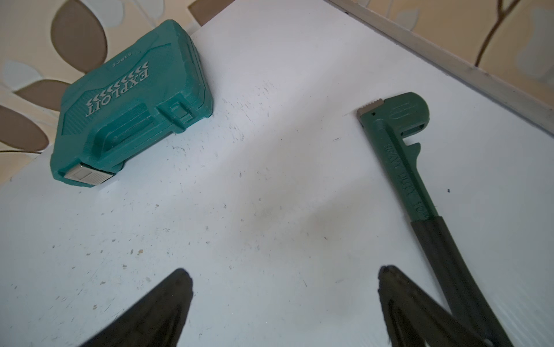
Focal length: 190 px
Depth estimate for the green tool case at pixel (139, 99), please. Use cm. Answer in JSON.
Answer: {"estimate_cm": 28.1}
If the end effector should aim straight at the green tool case, what in-plane move is needed (cm)? Answer in JSON. Positive means right and up.
Answer: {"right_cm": -21.3, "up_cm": 4.8}
